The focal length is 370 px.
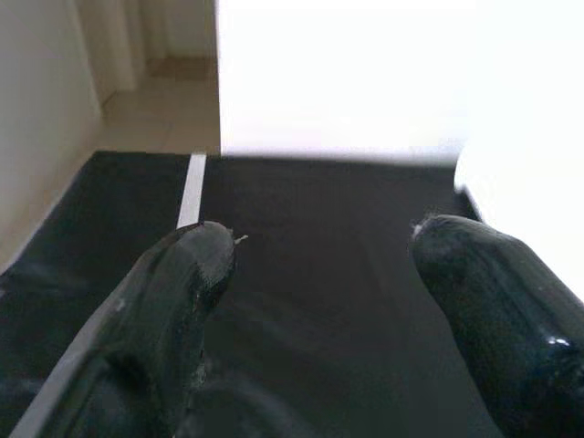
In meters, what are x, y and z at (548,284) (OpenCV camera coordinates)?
(0.045, 0.012, 0.064)

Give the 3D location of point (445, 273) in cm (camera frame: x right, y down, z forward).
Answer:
(3.4, 1.2, 8.4)

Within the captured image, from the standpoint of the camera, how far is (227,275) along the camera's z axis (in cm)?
9.3

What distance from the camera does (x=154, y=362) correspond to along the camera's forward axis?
60 mm

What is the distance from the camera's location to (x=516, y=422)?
0.07 meters

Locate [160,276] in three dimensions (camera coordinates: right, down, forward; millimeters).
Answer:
(-25, 11, 68)

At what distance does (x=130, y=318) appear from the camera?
61mm

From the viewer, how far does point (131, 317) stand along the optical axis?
61 mm

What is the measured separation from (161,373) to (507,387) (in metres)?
0.06

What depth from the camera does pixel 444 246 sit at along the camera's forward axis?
0.279 feet

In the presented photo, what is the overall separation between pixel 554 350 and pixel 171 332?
6.2cm

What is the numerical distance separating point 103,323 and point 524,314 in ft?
0.23

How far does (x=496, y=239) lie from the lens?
7.5cm

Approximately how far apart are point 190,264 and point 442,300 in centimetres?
5.8

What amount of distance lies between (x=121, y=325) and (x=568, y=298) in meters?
0.07

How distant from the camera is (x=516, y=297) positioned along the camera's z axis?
0.212 feet

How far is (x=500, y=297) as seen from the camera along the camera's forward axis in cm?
6.7
